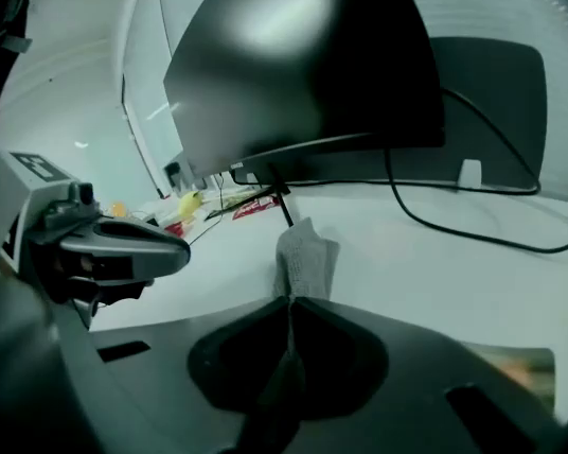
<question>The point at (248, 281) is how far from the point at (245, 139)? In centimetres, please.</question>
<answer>About 21.7 centimetres.</answer>
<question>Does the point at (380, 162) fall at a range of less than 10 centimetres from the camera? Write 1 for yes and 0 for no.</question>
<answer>0</answer>
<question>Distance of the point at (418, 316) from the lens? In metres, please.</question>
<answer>Somewhere near 0.095 metres.</answer>
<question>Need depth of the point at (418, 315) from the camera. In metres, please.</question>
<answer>Around 0.096 metres.</answer>
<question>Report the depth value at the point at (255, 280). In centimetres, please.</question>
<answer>About 19.1 centimetres from the camera.</answer>
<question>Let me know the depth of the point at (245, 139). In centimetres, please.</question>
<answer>Depth: 23.9 centimetres.</answer>
